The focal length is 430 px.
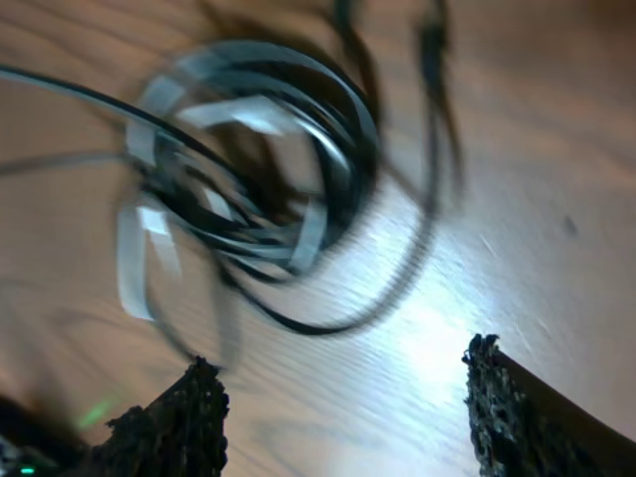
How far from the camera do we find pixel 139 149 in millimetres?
241

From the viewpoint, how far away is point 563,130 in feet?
0.503

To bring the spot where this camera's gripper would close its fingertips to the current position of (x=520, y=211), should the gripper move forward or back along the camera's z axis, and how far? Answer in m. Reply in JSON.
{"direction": "forward", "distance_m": 0.076}

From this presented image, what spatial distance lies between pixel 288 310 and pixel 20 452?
1.290 ft

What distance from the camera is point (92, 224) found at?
0.301 meters

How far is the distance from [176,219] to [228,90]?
0.078 m

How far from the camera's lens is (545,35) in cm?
14.5

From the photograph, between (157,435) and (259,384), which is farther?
(259,384)

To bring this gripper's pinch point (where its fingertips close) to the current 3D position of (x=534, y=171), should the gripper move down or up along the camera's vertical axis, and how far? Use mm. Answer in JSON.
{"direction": "up", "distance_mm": 60}

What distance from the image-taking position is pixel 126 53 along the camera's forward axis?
0.231 metres

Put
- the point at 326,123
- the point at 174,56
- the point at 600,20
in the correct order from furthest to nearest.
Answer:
the point at 174,56
the point at 326,123
the point at 600,20

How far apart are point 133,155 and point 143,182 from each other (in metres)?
0.021

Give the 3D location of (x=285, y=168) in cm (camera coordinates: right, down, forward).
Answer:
(-1.6, -3.4, 21.3)

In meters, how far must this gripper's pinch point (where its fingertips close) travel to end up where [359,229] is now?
0.120

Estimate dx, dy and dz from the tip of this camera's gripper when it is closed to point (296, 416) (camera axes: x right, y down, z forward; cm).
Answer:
(-1.7, 8.2, 18.5)

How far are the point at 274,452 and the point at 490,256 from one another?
21.6 centimetres

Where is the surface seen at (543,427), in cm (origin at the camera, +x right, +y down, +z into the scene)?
(3.3, 2.8, 6.1)

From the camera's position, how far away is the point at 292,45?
0.188 meters

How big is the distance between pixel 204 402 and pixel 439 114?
137 millimetres

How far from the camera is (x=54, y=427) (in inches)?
18.31

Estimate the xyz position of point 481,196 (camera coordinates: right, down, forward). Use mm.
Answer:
(68, -17, 176)

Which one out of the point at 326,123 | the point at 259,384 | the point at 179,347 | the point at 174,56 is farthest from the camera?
the point at 179,347

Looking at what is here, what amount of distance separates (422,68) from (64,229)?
0.913 ft

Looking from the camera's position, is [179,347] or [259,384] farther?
[179,347]

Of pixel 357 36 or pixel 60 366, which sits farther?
pixel 60 366

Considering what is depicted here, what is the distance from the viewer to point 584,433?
0.189ft

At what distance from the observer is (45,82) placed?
26.8 centimetres
